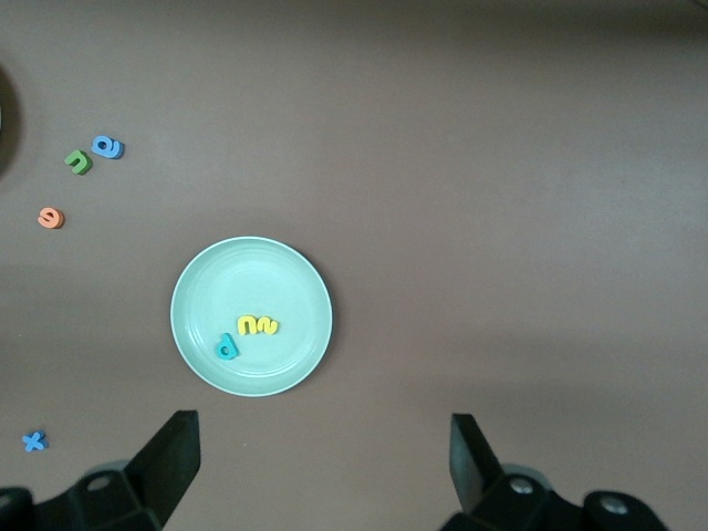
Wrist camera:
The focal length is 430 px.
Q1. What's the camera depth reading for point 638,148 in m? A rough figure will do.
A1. approx. 0.52 m

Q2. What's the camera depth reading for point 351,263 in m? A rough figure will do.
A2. approx. 0.54 m

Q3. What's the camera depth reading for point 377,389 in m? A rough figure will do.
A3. approx. 0.55 m

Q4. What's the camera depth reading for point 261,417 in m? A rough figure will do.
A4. approx. 0.56 m

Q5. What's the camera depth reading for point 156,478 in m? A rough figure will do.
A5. approx. 0.12 m

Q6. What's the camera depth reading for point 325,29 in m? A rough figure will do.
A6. approx. 0.52 m

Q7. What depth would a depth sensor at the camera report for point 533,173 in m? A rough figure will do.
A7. approx. 0.52 m

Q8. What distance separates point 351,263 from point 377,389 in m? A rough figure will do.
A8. approx. 0.17 m

